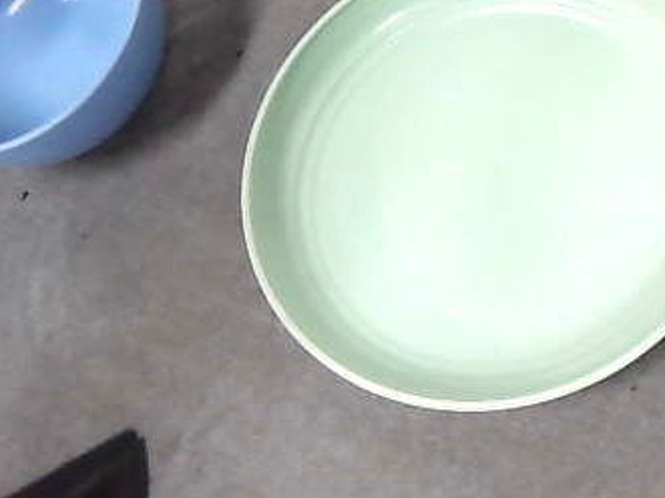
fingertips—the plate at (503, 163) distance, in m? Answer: About 0.254m.
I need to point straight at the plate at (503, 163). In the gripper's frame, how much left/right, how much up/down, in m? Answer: Right 0.023m, down 0.032m.
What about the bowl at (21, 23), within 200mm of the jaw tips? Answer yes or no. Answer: No.
